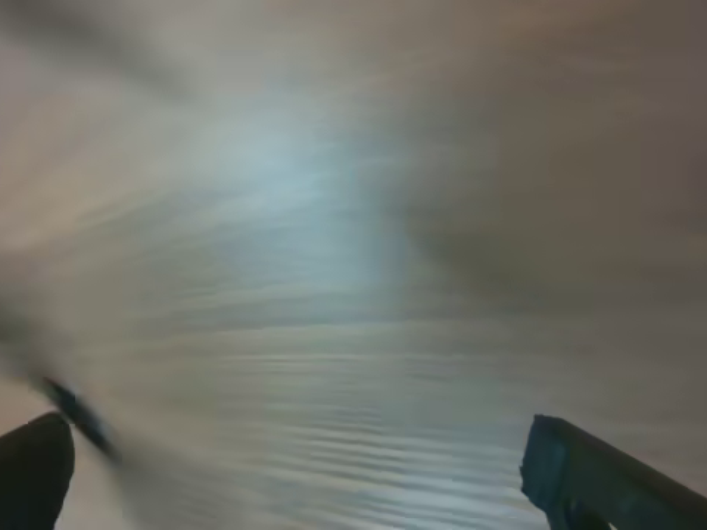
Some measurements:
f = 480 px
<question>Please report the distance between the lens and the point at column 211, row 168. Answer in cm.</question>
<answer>21.8</answer>
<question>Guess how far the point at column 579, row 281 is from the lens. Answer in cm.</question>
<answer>14.9</answer>
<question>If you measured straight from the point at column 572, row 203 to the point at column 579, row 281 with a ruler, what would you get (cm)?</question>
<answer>2.3</answer>
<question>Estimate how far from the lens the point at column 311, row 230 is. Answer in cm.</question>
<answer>19.5</answer>
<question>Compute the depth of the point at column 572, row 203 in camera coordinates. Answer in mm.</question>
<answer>147</answer>
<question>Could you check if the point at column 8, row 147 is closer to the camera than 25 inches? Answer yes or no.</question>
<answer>yes</answer>
